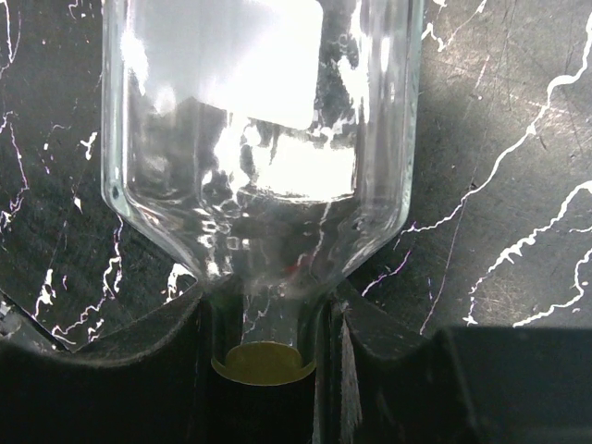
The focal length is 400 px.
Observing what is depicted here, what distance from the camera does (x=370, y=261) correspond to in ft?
0.559

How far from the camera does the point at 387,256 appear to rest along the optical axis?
168 millimetres

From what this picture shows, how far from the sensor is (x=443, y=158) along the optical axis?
0.495 feet

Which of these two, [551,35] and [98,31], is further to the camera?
[98,31]

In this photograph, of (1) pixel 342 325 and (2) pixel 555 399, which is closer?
(2) pixel 555 399

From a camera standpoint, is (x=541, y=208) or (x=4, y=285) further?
(x=4, y=285)

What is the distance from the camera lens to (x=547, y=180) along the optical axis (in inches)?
5.55

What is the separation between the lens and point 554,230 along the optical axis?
14.4cm

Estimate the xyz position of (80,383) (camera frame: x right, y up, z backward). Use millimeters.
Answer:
(-24, -18, -45)

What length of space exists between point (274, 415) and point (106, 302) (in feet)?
0.538

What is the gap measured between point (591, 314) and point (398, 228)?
0.076 m

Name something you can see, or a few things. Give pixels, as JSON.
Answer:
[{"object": "wine bottle", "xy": [258, 139]}]

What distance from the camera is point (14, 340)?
0.274 meters

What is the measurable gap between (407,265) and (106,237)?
0.159 m

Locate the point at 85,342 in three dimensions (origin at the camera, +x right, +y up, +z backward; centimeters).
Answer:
(-13.0, -7.5, -24.6)

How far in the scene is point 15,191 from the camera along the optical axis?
234 mm

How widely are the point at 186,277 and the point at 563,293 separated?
0.547 ft

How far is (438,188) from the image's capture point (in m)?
0.154
